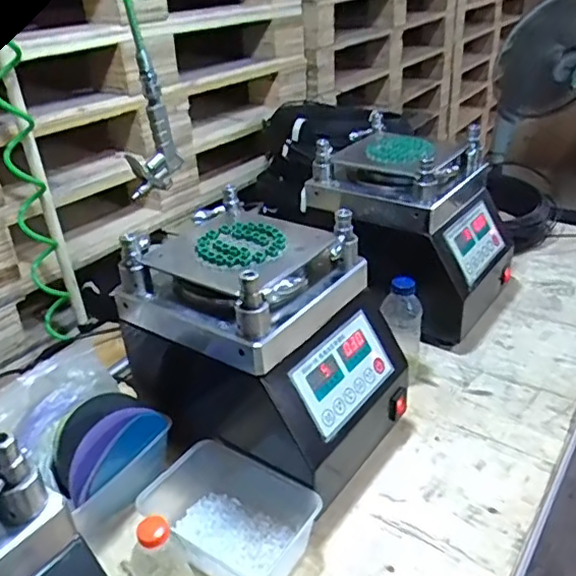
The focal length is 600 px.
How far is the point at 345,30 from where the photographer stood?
2.24 m

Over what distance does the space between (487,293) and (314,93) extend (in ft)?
2.94

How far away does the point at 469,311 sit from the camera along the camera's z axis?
1128 mm

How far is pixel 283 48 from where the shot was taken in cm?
161.4

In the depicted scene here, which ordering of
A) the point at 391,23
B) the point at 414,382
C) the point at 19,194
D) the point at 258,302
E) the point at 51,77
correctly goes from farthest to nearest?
1. the point at 391,23
2. the point at 51,77
3. the point at 19,194
4. the point at 414,382
5. the point at 258,302

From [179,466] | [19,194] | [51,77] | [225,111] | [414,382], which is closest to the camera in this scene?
[179,466]

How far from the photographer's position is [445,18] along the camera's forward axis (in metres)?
2.56

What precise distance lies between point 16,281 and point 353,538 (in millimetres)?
726

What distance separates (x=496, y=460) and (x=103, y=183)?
33.85 inches

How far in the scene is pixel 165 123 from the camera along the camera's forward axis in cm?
81.1

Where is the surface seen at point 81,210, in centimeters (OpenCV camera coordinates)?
(-43.5, -16.4, 127.1)

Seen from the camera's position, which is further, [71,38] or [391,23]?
[391,23]

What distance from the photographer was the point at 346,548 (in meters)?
0.66

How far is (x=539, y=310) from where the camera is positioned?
42.34 inches

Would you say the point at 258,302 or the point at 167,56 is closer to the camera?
the point at 258,302

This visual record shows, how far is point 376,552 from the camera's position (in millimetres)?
656

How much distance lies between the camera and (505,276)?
108.1 cm

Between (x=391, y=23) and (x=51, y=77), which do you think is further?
(x=391, y=23)

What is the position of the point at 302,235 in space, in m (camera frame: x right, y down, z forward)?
(0.018, -0.064, 0.730)

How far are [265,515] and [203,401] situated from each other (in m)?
0.19

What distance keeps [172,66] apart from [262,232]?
2.374 ft

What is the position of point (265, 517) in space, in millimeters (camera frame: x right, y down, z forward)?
(-26, 261, 685)

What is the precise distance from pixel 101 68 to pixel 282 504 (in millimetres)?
912
